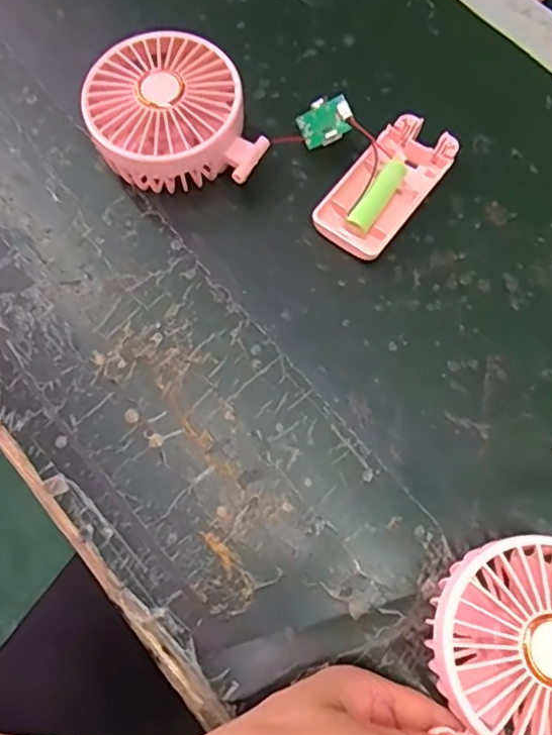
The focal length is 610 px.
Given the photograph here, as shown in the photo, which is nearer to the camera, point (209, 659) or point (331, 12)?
point (209, 659)

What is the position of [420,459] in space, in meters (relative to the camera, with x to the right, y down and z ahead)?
(0.075, 0.048, 0.314)

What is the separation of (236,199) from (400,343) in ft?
0.42

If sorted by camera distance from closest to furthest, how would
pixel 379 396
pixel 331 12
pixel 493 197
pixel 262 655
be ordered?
pixel 262 655, pixel 379 396, pixel 493 197, pixel 331 12

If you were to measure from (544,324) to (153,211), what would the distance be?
0.768 feet

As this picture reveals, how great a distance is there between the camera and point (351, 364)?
13.02 inches

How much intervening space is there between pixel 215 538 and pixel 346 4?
1.177ft

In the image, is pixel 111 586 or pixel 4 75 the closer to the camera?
pixel 111 586

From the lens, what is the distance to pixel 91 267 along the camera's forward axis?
13.80 inches

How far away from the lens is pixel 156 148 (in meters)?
0.33

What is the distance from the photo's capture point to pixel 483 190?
0.36 m

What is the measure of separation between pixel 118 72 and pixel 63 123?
0.06 meters

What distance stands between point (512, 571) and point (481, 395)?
0.330ft

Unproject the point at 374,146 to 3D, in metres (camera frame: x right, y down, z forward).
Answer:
(0.058, -0.130, 0.359)

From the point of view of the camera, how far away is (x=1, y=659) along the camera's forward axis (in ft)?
1.46

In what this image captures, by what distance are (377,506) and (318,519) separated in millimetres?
30

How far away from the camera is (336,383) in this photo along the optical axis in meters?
0.33

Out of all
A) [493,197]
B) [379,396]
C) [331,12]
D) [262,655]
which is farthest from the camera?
[331,12]

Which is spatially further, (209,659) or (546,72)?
(546,72)

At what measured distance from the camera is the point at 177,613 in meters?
0.29

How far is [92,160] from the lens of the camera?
1.220 feet

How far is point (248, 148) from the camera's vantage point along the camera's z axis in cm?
34.4

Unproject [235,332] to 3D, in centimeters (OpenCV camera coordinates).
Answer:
(-2.3, -1.9, 33.8)
